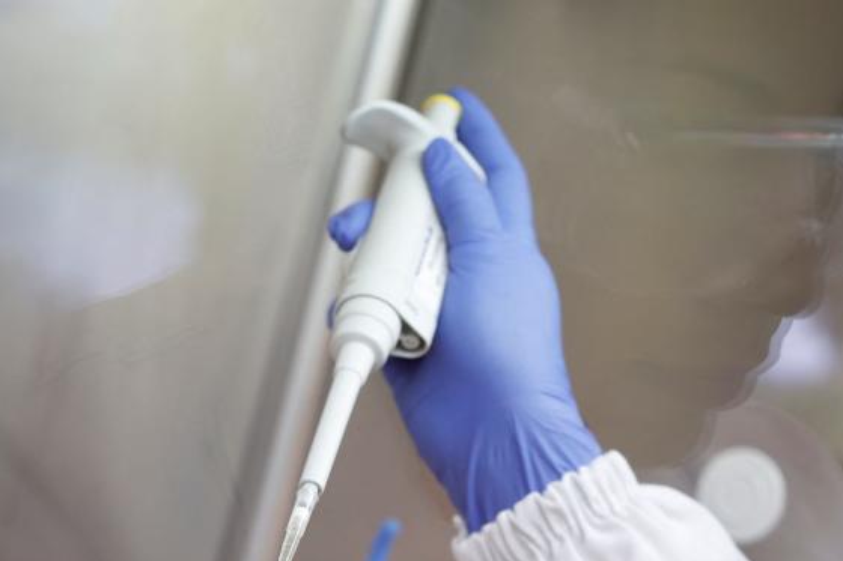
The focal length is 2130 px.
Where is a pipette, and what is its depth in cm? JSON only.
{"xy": [378, 283], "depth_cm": 100.8}
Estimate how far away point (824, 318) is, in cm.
107.3
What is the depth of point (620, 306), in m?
1.101
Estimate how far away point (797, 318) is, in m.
1.069
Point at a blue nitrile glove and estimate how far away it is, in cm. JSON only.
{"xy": [486, 336], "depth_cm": 103.9}
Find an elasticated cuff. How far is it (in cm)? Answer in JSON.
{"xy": [547, 521], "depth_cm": 98.1}
